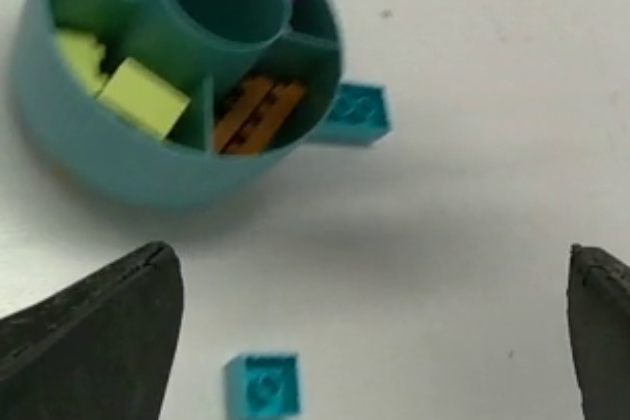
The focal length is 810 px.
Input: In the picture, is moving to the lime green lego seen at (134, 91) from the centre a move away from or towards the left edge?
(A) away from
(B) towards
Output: B
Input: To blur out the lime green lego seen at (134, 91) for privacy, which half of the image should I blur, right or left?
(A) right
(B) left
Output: B
